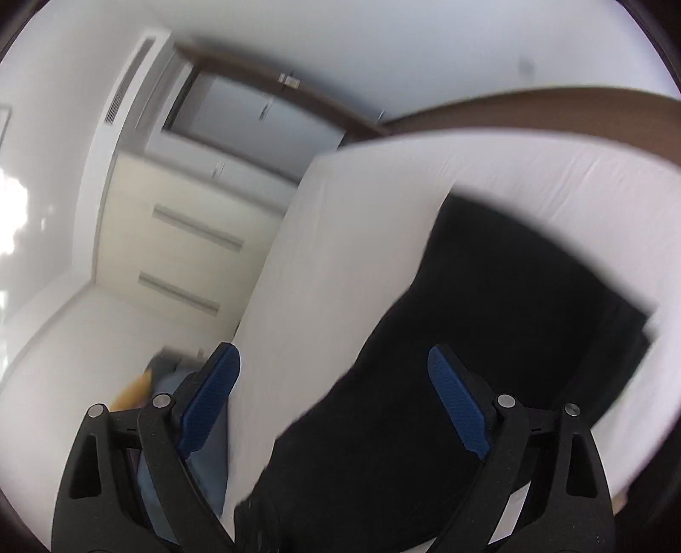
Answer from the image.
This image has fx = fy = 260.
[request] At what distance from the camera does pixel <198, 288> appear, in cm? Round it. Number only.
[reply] 283
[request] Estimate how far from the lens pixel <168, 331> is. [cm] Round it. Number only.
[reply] 288
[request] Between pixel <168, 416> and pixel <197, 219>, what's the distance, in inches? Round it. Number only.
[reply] 116
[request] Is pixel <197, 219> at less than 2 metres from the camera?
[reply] no
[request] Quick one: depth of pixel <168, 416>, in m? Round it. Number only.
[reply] 0.06
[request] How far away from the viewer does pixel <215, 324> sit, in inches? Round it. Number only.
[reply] 121
